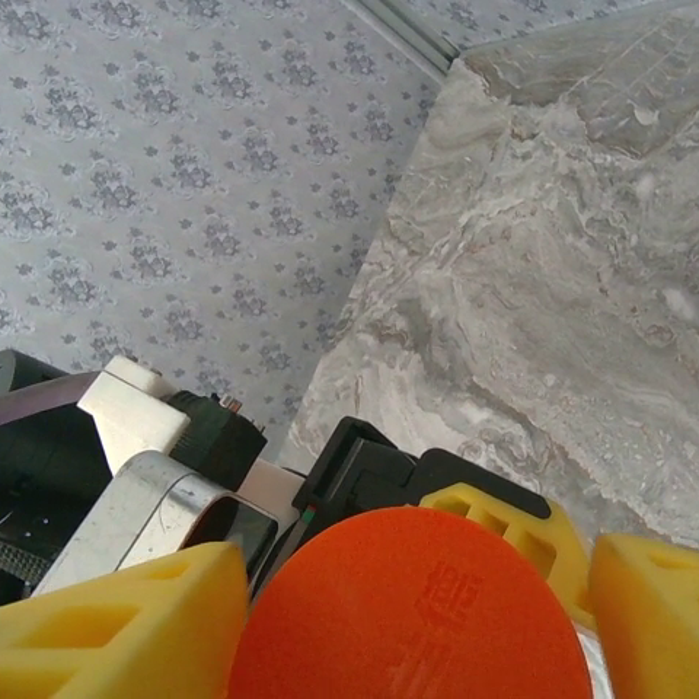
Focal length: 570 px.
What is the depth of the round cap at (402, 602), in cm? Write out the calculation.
True size: about 4.2 cm
Edge pixels: (258, 602), (557, 602)
Size in pixels = 557 - 258 = 299 px
Distance = focal length * true size / size in pixels = 570 * 4.2 / 299 = 8.0 cm
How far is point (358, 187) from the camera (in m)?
0.783
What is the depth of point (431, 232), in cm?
65.2
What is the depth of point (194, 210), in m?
0.677
